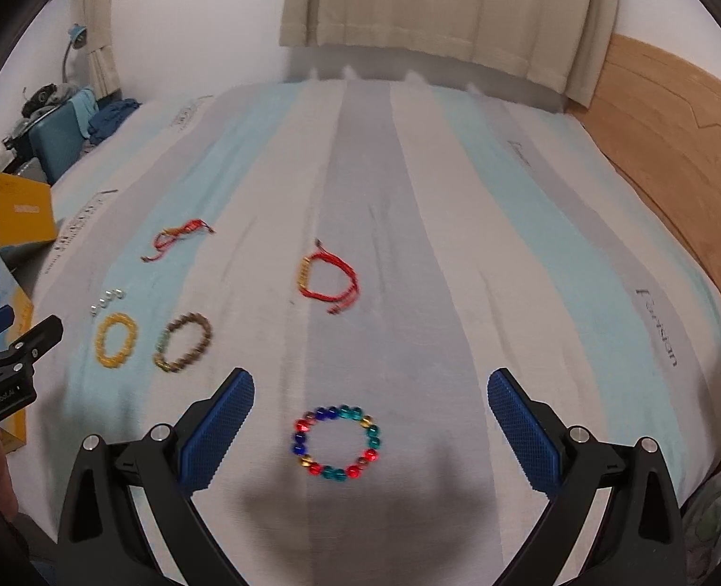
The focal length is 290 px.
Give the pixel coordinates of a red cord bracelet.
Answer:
[327,279]

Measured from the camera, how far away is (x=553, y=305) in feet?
0.95

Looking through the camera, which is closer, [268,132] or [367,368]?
[367,368]

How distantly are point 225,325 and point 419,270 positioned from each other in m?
0.21

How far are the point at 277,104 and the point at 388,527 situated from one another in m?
0.94

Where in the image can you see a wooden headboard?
(667, 140)

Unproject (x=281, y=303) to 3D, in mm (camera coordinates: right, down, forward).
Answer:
(-76, 10, 273)

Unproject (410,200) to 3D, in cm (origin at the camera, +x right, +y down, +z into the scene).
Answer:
(7.3, -13.6, 41.1)

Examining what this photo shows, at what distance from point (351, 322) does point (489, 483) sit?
18.6 cm

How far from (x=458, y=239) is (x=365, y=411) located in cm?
24.6

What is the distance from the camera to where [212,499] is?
157mm

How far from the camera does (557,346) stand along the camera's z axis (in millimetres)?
254

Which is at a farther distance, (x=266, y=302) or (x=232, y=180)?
(x=232, y=180)

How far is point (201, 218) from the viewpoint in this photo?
1.193 ft

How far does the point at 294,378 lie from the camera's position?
0.23 meters

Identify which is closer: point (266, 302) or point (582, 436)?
point (582, 436)

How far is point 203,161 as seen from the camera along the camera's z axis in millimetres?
492

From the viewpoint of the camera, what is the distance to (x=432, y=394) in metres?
0.23

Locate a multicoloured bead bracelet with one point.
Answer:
[337,441]

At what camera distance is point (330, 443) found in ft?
0.65
